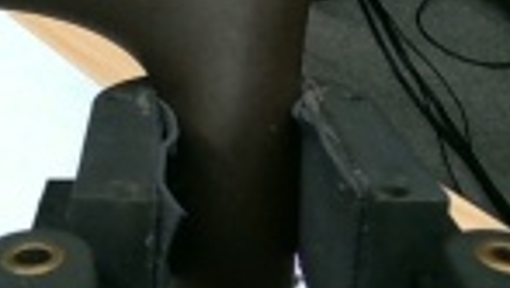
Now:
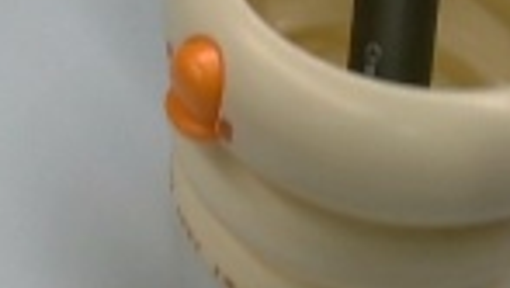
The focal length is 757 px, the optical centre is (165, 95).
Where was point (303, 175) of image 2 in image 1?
out of view
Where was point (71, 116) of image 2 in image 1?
out of view
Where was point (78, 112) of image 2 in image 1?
out of view
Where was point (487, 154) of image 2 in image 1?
out of view
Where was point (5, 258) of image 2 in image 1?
out of view
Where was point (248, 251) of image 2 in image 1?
out of view
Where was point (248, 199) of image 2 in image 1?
out of view
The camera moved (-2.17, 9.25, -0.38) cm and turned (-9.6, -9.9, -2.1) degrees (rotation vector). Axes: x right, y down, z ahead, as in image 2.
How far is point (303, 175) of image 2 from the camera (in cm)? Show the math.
In image 1: out of view, so can't triangulate
Depth by eye ≈ 14.1 cm
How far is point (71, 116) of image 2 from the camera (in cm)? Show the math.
In image 1: out of view, so can't triangulate
Depth by eye ≈ 25.7 cm
